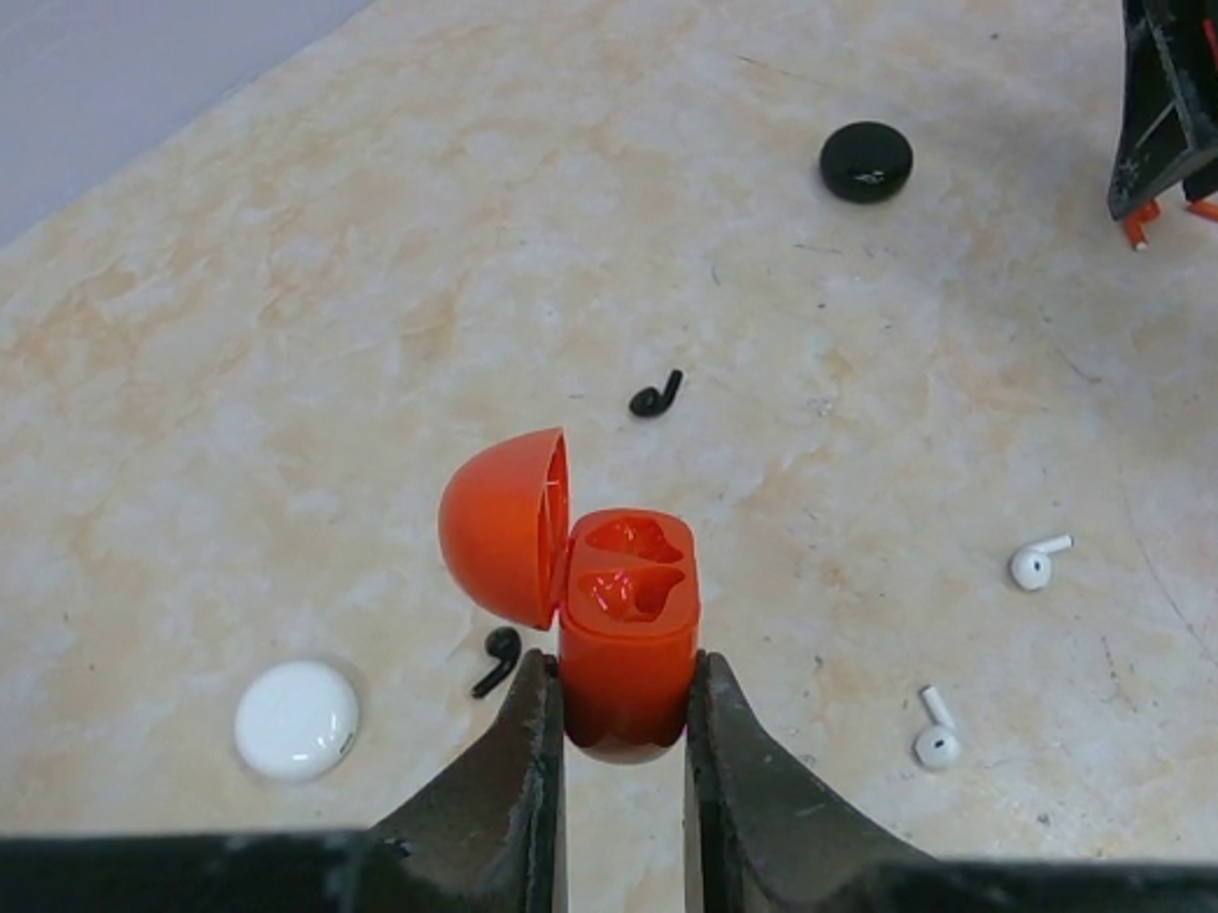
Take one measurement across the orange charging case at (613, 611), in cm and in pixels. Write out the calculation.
Physical span ≈ 4.7 cm
Edges: (494, 446), (686, 712)
Apparent span = sqrt((686 - 494)^2 + (712 - 446)^2) = 328 px
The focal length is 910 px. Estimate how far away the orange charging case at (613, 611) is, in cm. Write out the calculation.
Distance = focal length * physical span / apparent span = 910 * 4.7 / 328 = 13.0 cm
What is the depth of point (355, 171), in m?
0.533
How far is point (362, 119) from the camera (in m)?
0.554
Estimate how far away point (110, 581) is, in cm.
42.0
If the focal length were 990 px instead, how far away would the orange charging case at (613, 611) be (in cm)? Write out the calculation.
Distance = focal length * physical span / apparent span = 990 * 4.7 / 328 = 14.2 cm
